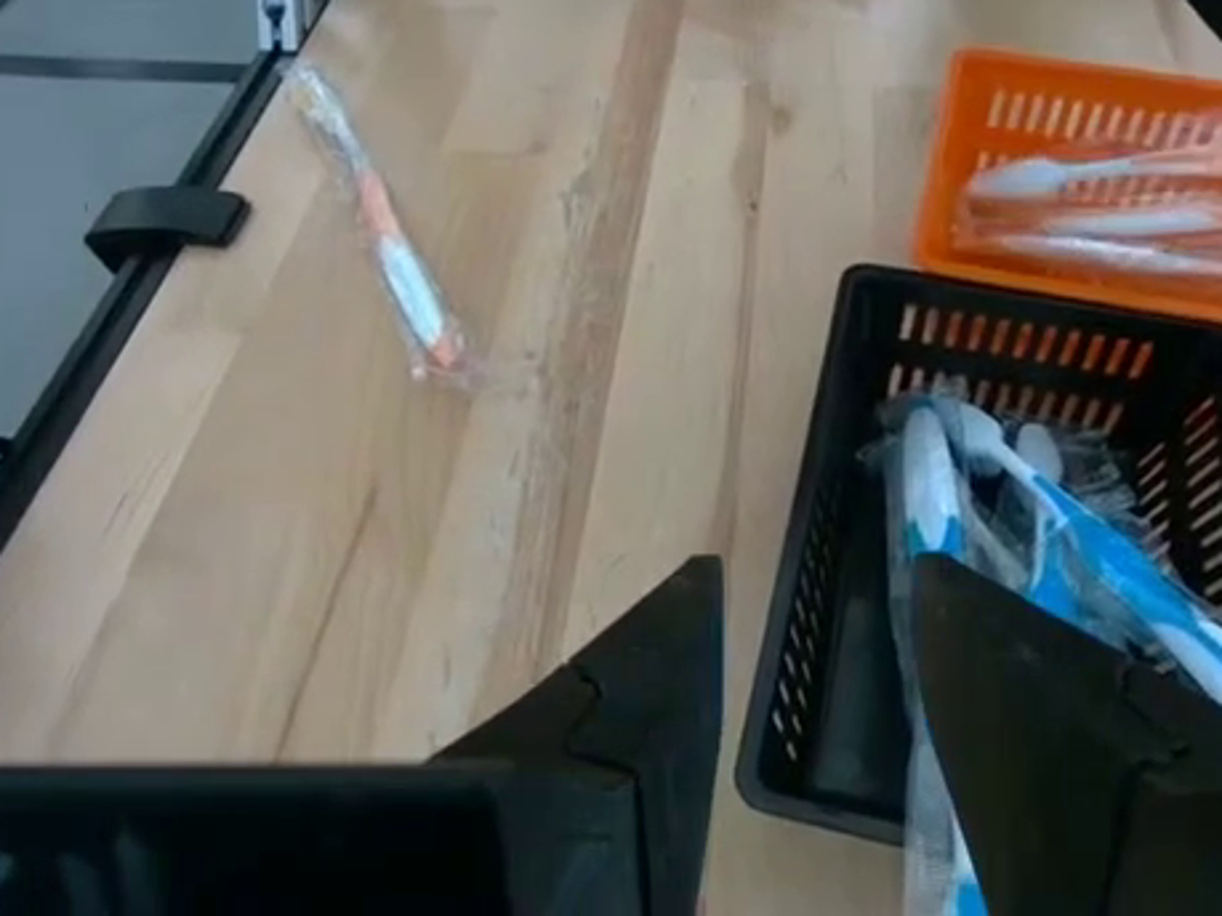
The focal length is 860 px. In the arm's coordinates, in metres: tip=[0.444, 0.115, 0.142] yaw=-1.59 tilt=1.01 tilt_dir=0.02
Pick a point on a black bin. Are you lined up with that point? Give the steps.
Black bin: pixel (1132, 374)
Going straight down, the gripper lands at: (806, 836)
Offset right in the picture ≈ 0.103 m
Offset up in the picture ≈ 0.119 m
Picture right, in the arm's axes = (cos(yaw), sin(yaw)) = (cos(-1.59), sin(-1.59)) = (-0.019, -1.000)
Picture up, in the arm's axes = (-sin(yaw), cos(yaw)) = (1.000, -0.019)
Move = offset right · picture right + offset up · picture up = 0.103 · (-0.019, -1.000) + 0.119 · (1.000, -0.019) = (0.117, -0.105) m
Goal = tip + move = (0.444, 0.115) + (0.117, -0.105) = (0.561, 0.010) m
Distance to move = √(0.117² + (-0.105)²) = 0.157 m
Lined up (within 0.02 m)? 0.157 ≥ 0.02, so no
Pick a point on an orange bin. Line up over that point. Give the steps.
Orange bin: pixel (1031, 105)
Going straight down, the gripper lands at: (806, 836)
Offset right in the picture ≈ 0.094 m
Offset up in the picture ≈ 0.233 m
Picture right, in the arm's axes = (cos(yaw), sin(yaw)) = (cos(-1.59), sin(-1.59)) = (-0.019, -1.000)
Picture up, in the arm's axes = (-sin(yaw), cos(yaw)) = (1.000, -0.019)
Move = offset right · picture right + offset up · picture up = 0.094 · (-0.019, -1.000) + 0.233 · (1.000, -0.019) = (0.231, -0.098) m
Goal = tip + move = (0.444, 0.115) + (0.231, -0.098) = (0.675, 0.017) m
Distance to move = √(0.231² + (-0.098)²) = 0.251 m
Lined up before moving (within 0.02 m)? 0.251 ≥ 0.02, so no
